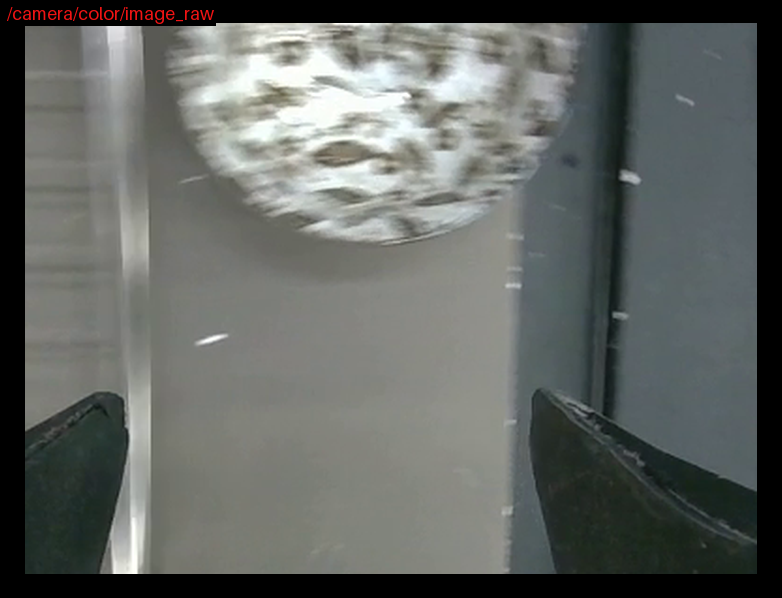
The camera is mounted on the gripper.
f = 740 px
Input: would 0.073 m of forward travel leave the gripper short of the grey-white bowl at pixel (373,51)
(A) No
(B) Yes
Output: B
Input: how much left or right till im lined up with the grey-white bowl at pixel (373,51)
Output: right 0.016 m
